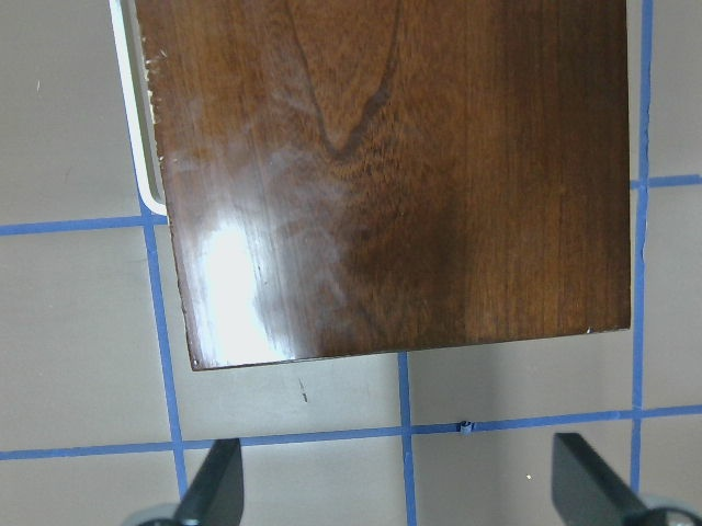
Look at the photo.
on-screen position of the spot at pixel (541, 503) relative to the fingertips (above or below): below
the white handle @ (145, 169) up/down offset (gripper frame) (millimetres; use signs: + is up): 100
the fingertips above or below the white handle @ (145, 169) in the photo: below
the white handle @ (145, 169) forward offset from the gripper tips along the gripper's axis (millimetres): 187
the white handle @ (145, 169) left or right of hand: left
